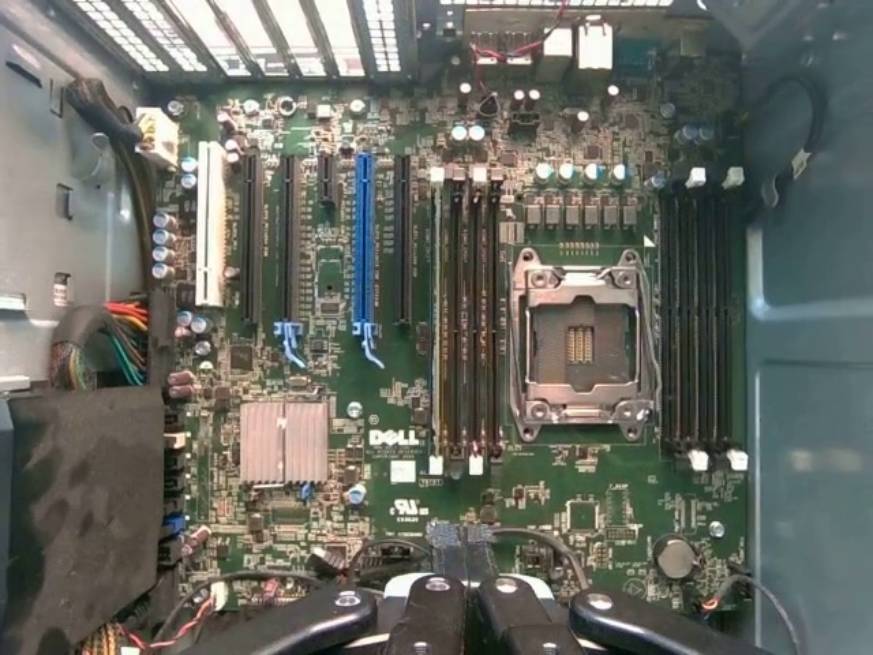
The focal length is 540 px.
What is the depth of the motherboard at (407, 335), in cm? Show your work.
True size ≈ 30.6 cm
Edges: (177, 340), (742, 329)
Size in the image = √((742 − 177)² + (340 − 329)²) = 565 px
Distance from the camera = focal length × true size / size in the image = 540 × 30.6 / 565 = 29.2 cm
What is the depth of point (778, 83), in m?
0.260
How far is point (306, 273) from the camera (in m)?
0.294
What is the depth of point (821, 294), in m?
0.242
